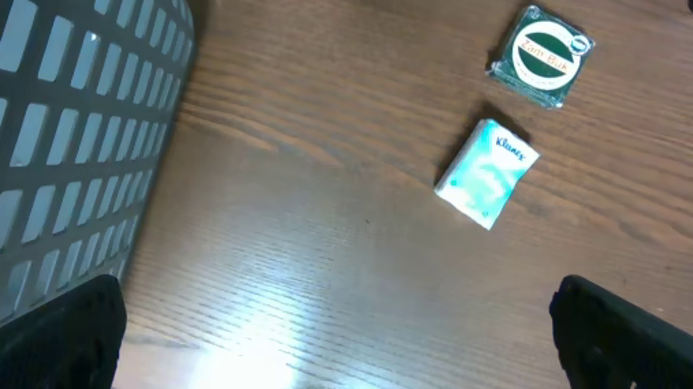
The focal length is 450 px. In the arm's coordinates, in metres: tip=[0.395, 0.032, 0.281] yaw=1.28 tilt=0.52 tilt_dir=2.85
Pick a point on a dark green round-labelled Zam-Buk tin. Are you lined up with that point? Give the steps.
Dark green round-labelled Zam-Buk tin: pixel (547, 48)
Where the gripper would land: (333, 206)
Gap right in the picture ≈ 0.171 m
Gap up in the picture ≈ 0.132 m
Picture right, in the arm's axes = (cos(yaw), sin(yaw)) = (cos(1.28), sin(1.28)) = (0.287, 0.958)
Picture up, in the arm's axes = (-sin(yaw), cos(yaw)) = (-0.958, 0.287)
Move = gap right × picture right + gap up × picture up = 0.171 × (0.287, 0.958) + 0.132 × (-0.958, 0.287) = (-0.077, 0.202) m
Goal = tip + move = (0.395, 0.032) + (-0.077, 0.202) = (0.318, 0.234) m
Distance to move = √((-0.077)² + 0.202²) = 0.216 m
Lined up (within 0.02 m)? 0.216 ≥ 0.02, so no
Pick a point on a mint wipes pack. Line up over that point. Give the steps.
Mint wipes pack: pixel (496, 157)
Where the gripper would land: (333, 206)
Gap right in the picture ≈ 0.127 m
Gap up in the picture ≈ 0.042 m
Picture right, in the arm's axes = (cos(yaw), sin(yaw)) = (cos(1.28), sin(1.28)) = (0.287, 0.958)
Picture up, in the arm's axes = (-sin(yaw), cos(yaw)) = (-0.958, 0.287)
Move = gap right × picture right + gap up × picture up = 0.127 × (0.287, 0.958) + 0.042 × (-0.958, 0.287) = (-0.004, 0.134) m
Goal = tip + move = (0.395, 0.032) + (-0.004, 0.134) = (0.391, 0.166) m
Distance to move = √((-0.004)² + 0.134²) = 0.134 m
Lined up before the move (within 0.02 m)? 0.134 ≥ 0.02, so no
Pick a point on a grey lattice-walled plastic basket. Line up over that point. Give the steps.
Grey lattice-walled plastic basket: pixel (44, 23)
Where the gripper would land: (333, 206)
Gap right in the picture ≈ -0.112 m
Gap up in the picture ≈ 0.084 m
Picture right, in the arm's axes = (cos(yaw), sin(yaw)) = (cos(1.28), sin(1.28)) = (0.287, 0.958)
Picture up, in the arm's axes = (-sin(yaw), cos(yaw)) = (-0.958, 0.287)
Move = gap right × picture right + gap up × picture up = -0.112 × (0.287, 0.958) + 0.084 × (-0.958, 0.287) = (-0.113, -0.083) m
Goal = tip + move = (0.395, 0.032) + (-0.113, -0.083) = (0.282, -0.051) m
Distance to move = √((-0.113)² + (-0.083)²) = 0.140 m
Lined up before the move (within 0.02 m)? 0.140 ≥ 0.02, so no
